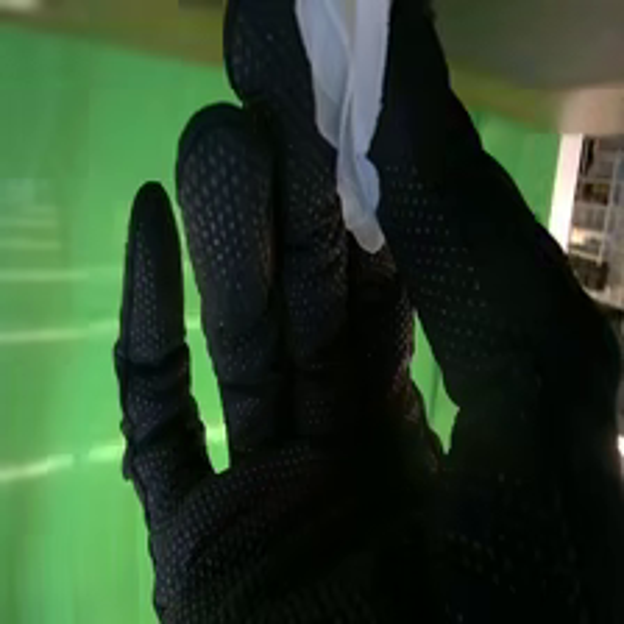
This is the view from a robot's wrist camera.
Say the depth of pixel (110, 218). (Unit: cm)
Pixel (110, 218) sits about 62.0 cm away.
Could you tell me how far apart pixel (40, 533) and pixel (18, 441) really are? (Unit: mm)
It's about 116 mm.
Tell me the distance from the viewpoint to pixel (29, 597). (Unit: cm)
I'd say 65.0 cm.
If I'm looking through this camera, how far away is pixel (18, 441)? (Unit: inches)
Its depth is about 24.7 in.
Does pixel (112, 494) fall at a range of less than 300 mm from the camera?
No.
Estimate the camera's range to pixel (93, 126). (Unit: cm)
Estimated at 60.0 cm.
